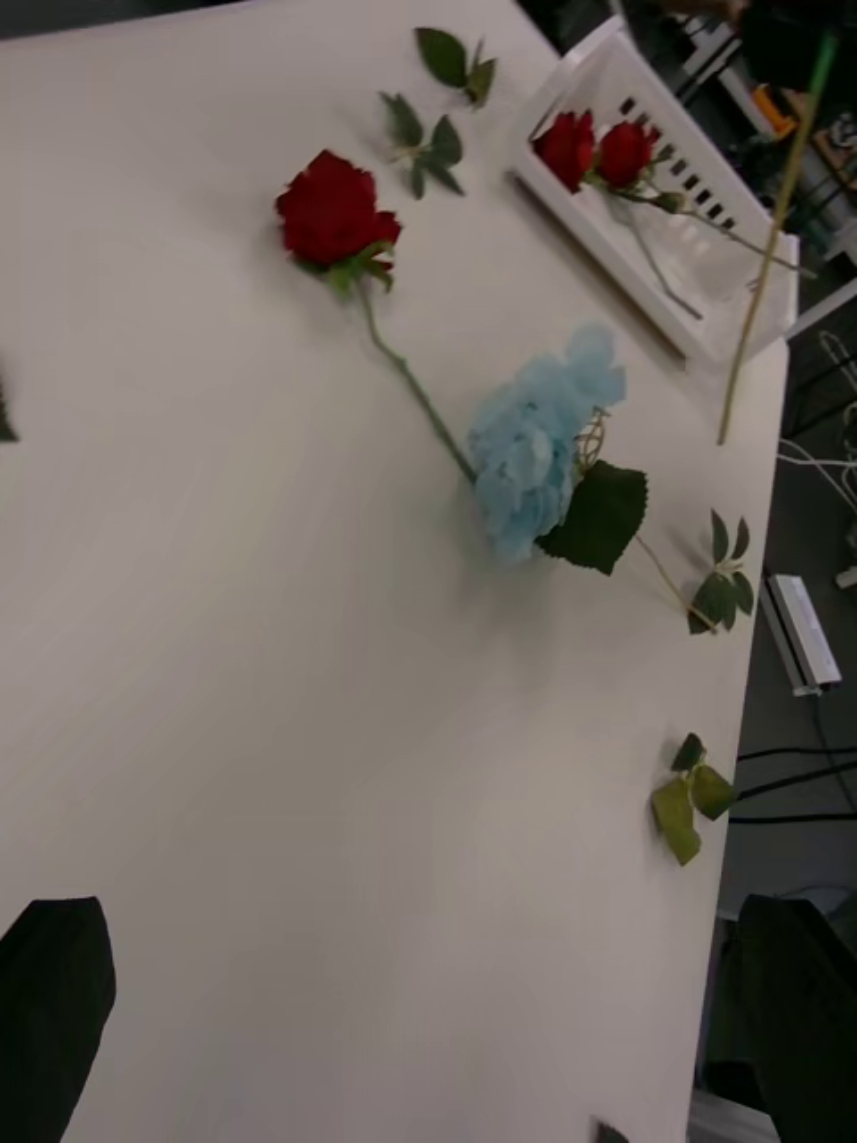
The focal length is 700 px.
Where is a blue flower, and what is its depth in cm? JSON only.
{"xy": [525, 447], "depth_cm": 46.2}
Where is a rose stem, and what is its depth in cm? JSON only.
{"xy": [393, 359], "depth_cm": 52.3}
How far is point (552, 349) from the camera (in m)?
0.668
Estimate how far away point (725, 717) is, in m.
0.598
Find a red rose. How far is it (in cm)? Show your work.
Location: (331, 208)
Endpoints: (283, 239), (373, 188)
Span in the image = √((373 - 283)² + (239 - 188)²) = 103 px
True span ≈ 7.1 cm
Depth = focal length × true span / span in the image = 700 × 7.1 / 103 = 48.3 cm
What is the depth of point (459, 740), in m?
0.421
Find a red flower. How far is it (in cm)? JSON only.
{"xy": [624, 156], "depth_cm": 83.2}
